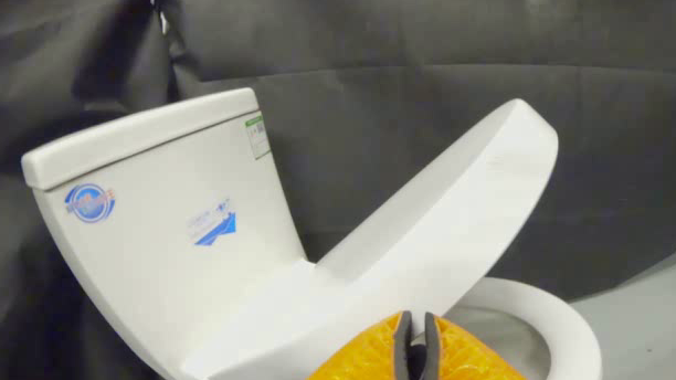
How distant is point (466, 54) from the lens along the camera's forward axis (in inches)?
23.05

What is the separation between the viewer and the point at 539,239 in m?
0.703

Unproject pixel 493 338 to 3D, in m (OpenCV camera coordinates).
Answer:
(0.167, 0.199, 0.355)

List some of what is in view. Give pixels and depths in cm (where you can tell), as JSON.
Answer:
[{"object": "tank", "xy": [161, 230], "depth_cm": 36.0}, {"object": "seat ring", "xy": [566, 334]}, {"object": "grey floor", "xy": [657, 307], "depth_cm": 56.5}, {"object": "lid", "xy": [428, 230]}]

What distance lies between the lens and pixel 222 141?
44.2cm

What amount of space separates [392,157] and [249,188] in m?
0.323

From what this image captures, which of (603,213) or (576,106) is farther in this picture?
(603,213)

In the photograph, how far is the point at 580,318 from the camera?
0.291 m

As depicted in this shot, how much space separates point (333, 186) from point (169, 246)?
0.433 meters

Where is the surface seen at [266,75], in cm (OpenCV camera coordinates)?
(-15.1, -25.5, 68.2)

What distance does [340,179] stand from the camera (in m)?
0.743

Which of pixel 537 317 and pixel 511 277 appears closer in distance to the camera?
pixel 537 317

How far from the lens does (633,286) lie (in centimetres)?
65.9

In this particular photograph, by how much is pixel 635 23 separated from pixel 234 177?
0.788 m

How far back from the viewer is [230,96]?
0.456 metres

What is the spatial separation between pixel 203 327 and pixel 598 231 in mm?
804

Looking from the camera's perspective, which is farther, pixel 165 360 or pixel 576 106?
pixel 576 106

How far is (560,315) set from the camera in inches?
12.02
